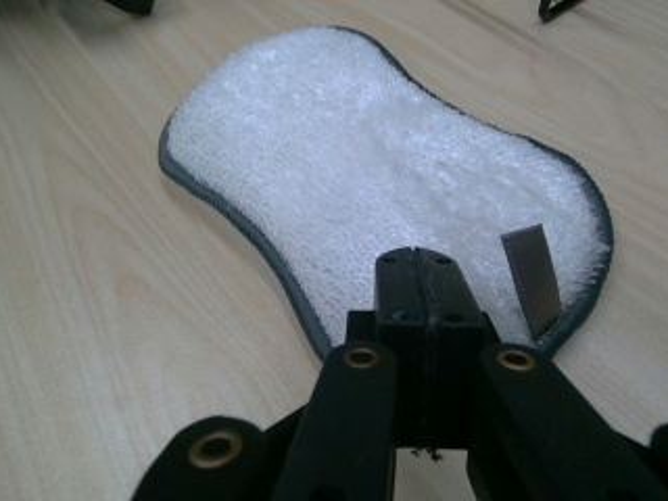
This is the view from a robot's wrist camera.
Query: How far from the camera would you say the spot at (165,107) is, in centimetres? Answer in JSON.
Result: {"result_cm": 20.6}
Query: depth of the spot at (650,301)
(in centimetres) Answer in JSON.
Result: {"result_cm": 12.7}
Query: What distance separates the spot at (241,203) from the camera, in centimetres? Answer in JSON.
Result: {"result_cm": 15.3}
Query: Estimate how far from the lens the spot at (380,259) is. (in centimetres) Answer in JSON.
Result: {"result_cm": 10.0}
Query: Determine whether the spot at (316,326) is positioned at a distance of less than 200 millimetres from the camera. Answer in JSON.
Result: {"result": true}
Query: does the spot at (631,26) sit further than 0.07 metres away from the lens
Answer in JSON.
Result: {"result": true}
